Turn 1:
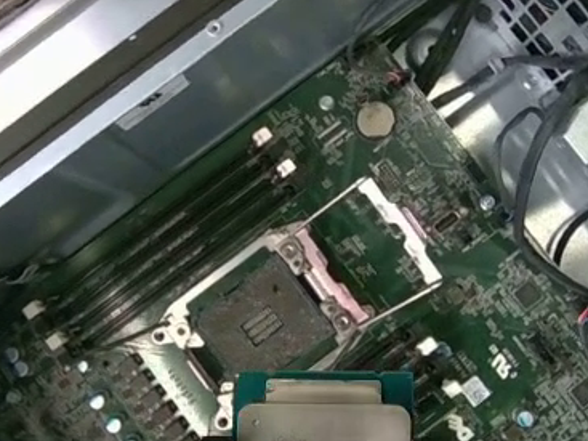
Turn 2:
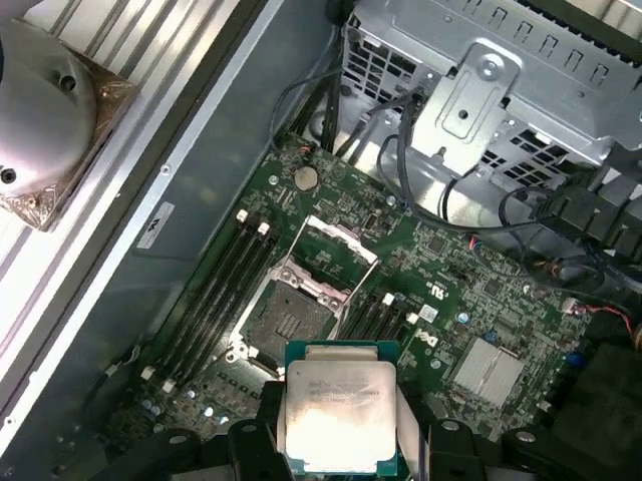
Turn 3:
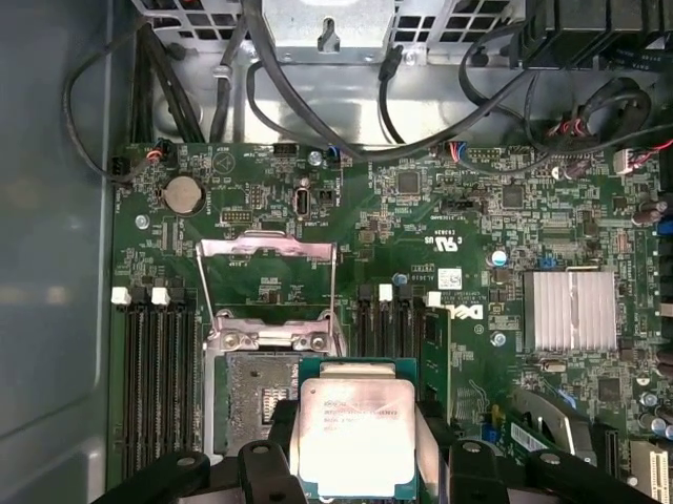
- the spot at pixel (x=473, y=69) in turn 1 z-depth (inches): 14.3
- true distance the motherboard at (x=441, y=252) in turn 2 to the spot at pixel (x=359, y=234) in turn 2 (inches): 2.8
